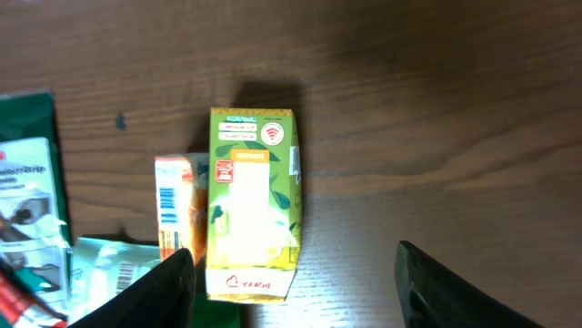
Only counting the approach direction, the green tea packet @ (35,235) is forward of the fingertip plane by 13.0 cm.
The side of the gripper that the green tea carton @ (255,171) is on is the left.
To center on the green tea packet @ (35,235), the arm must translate left.
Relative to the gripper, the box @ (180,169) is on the left.
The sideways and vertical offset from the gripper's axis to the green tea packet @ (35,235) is 22.0 cm left and 9.1 cm down.
